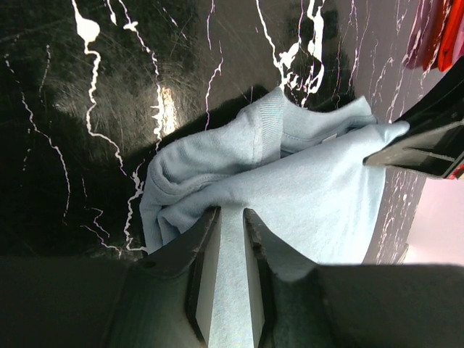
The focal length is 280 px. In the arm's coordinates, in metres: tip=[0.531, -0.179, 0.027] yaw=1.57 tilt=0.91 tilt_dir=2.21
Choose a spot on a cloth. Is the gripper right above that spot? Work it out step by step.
Cloth: pixel (268, 162)
Where the gripper would land: (229, 213)
Error right in the picture ≈ 0.031 m
Error up in the picture ≈ 0.021 m
Picture right, in the arm's axes = (cos(yaw), sin(yaw)) = (cos(1.57), sin(1.57)) = (0.001, 1.000)
Picture up, in the arm's axes = (-sin(yaw), cos(yaw)) = (-1.000, 0.001)
Move = error right × picture right + error up × picture up = 0.031 × (0.001, 1.000) + 0.021 × (-1.000, 0.001) = (-0.021, 0.031) m
New position = tip + move = (0.531, -0.179) + (-0.021, 0.031) = (0.510, -0.148) m
Distance to move = √((-0.021)² + 0.031²) = 0.037 m
Lined up (within 0.02 m)? 0.037 ≥ 0.02, so no
